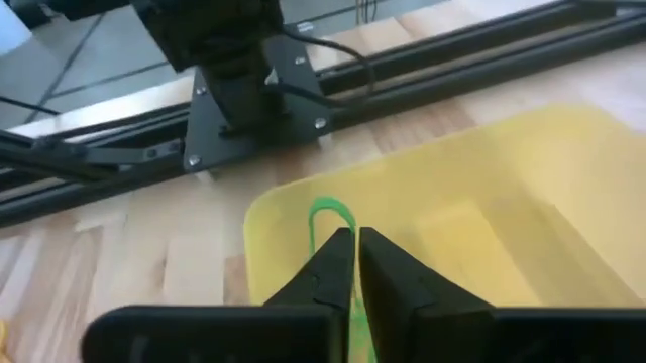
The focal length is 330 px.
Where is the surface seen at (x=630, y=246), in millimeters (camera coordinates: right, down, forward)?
(162, 33, 173)

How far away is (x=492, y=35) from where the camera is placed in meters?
0.310

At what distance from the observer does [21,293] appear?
244 mm

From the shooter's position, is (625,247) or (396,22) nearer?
(625,247)

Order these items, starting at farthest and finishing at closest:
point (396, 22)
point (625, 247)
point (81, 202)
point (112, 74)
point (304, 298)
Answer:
point (112, 74)
point (396, 22)
point (81, 202)
point (625, 247)
point (304, 298)

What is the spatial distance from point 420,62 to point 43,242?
0.371 metres

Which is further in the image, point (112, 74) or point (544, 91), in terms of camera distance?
point (112, 74)

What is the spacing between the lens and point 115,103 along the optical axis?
0.402m

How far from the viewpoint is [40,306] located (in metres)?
0.233

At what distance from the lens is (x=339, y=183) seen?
0.174 m

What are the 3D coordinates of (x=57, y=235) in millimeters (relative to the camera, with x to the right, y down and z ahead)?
(-229, 44, 276)

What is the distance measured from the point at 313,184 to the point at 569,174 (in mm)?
144

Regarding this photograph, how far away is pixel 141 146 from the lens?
31.5cm

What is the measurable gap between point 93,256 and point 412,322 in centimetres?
27.8

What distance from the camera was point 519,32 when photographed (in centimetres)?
31.0

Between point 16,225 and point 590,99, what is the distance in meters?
0.503

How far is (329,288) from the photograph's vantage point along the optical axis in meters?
0.065
